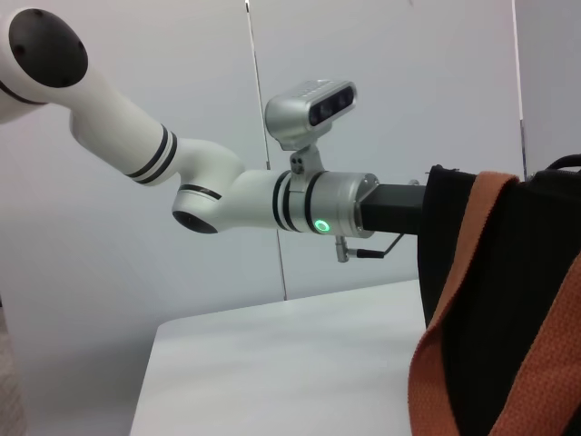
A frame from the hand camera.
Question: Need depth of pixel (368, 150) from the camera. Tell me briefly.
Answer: The estimated depth of pixel (368, 150) from the camera is 81.8 centimeters.

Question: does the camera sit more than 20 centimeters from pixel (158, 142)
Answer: yep

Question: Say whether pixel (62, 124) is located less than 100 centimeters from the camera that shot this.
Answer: yep

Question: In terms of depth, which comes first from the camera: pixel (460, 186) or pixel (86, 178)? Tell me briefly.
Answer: From the camera's viewpoint, the closer of pixel (460, 186) and pixel (86, 178) is pixel (460, 186).

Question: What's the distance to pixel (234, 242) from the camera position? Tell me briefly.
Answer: From the lens, pixel (234, 242) is about 80.9 centimeters away.

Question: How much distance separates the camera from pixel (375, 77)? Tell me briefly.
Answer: From where the picture was taken, pixel (375, 77) is about 79.9 centimeters away.

